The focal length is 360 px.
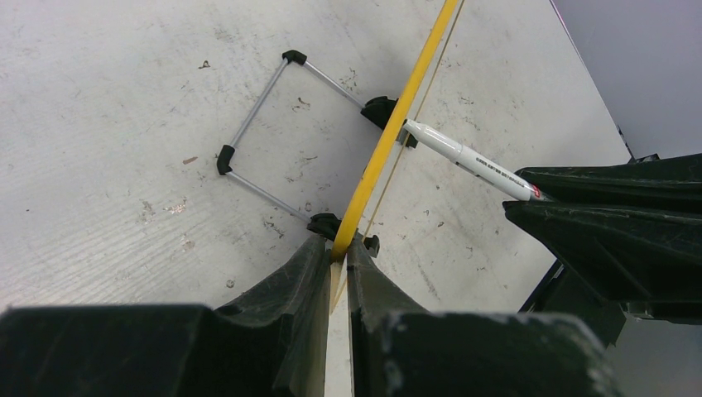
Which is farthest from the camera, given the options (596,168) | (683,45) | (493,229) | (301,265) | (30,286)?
(683,45)

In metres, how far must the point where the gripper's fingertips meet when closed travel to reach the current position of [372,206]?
0.235

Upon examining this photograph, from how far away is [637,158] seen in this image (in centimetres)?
75.2

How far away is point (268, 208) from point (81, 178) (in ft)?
0.469

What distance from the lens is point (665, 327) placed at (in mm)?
614

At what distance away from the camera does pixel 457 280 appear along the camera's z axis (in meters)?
0.419

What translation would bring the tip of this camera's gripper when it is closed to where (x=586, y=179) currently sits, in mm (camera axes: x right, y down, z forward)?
(120, -29, 22)

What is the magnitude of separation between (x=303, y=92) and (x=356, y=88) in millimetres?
66

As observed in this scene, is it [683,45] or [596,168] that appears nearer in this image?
[596,168]

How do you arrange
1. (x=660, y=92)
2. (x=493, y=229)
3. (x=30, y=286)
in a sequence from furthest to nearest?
(x=660, y=92), (x=493, y=229), (x=30, y=286)

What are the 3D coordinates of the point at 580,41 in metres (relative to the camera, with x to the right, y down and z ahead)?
(0.474, -0.330, 0.723)

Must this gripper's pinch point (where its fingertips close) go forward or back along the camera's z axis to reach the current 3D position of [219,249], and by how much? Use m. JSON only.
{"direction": "forward", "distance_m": 0.151}

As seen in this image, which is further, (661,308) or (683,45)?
(683,45)

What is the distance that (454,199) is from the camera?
17.42 inches

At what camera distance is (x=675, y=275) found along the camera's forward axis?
164mm

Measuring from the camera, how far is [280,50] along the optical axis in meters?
0.366

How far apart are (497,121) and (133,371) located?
0.553 meters

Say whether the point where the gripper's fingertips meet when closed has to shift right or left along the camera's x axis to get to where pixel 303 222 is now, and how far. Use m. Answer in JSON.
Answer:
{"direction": "left", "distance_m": 0.038}

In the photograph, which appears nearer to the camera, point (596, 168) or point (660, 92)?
point (596, 168)

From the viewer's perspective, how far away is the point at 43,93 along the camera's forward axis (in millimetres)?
263

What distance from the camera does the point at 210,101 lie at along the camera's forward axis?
1.055ft

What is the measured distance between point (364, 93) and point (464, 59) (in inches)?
7.64

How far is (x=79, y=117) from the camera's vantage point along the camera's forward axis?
0.271 m

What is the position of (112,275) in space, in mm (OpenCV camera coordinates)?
(-174, 53, 261)

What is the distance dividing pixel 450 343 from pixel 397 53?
462 mm

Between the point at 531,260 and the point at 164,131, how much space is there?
1.541ft

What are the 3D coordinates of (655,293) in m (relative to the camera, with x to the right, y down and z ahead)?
(0.149, 0.044, 0.173)
